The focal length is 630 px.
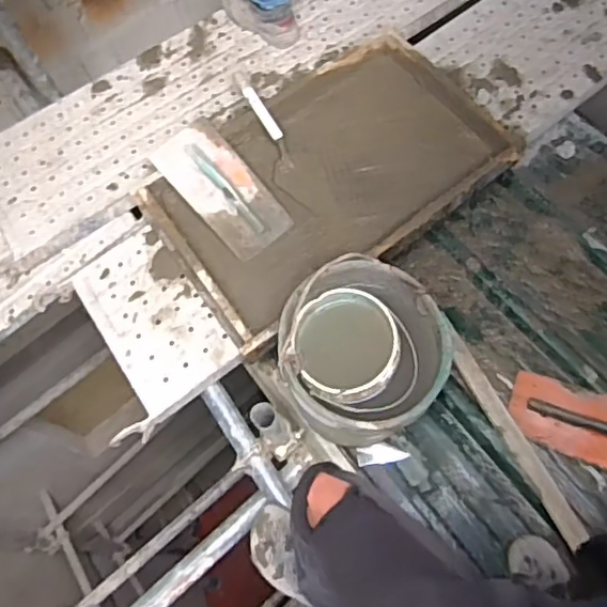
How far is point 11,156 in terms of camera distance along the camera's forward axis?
161.7cm

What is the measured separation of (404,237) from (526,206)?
16.14 inches

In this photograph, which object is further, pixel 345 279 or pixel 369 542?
pixel 345 279

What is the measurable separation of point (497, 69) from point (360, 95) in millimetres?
396

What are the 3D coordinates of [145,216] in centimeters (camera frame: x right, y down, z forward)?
(-38.3, -22.1, 152.6)

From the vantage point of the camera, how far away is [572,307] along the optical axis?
1.506 meters

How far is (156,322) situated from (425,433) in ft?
2.117

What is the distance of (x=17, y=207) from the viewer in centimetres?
154.1

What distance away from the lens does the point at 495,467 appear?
1.406 meters

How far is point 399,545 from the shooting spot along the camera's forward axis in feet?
2.443

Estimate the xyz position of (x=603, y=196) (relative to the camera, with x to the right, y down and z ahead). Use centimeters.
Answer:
(76.5, -28.1, 157.1)

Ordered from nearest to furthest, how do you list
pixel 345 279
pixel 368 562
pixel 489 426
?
pixel 368 562, pixel 345 279, pixel 489 426

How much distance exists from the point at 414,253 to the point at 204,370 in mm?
583

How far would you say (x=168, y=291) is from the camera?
1.475 meters

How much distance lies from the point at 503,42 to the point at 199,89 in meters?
0.851

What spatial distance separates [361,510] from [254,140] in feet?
3.127

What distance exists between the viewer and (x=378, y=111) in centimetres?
151.6

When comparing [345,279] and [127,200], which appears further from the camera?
[127,200]

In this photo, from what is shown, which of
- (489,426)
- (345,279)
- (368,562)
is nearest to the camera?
(368,562)

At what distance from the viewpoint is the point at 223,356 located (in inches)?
55.79

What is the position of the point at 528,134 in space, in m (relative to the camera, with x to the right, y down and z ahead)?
(0.574, -0.436, 1.542)

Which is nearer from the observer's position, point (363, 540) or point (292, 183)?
point (363, 540)

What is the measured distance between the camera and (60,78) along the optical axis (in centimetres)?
211.4
